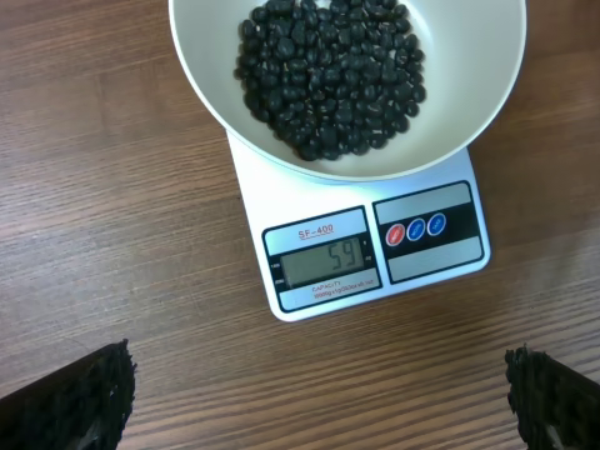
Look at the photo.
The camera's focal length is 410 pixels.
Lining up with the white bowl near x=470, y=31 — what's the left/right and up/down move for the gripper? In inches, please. right 3.1 / up 2.8
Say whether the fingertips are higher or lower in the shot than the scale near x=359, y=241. lower
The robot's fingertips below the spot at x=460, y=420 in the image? no
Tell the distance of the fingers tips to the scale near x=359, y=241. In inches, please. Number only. 6.7
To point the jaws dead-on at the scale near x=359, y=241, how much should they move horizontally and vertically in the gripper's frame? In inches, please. right 0.7 / down 2.1
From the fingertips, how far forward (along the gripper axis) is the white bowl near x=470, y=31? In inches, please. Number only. 7.1
